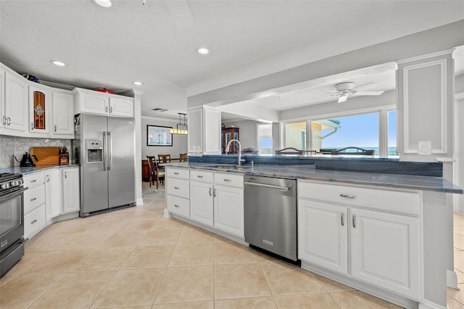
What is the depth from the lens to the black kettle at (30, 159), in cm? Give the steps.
Edges: (20, 159), (38, 159)
Real size across the view ~ 26.7 cm
Apparent size = 38 - 20 = 18 px
Focal length ~ 210 px
Depth = focal length * real size / apparent size = 210 * 26.7 / 18 = 311.5 cm
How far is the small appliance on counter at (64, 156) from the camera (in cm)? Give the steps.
Edges: (63, 146), (64, 165)
Real size across the view ~ 33.3 cm
Apparent size = sqrt((64 - 63)**2 + (165 - 146)**2) = 19 px
Depth = focal length * real size / apparent size = 210 * 33.3 / 19 = 368.1 cm
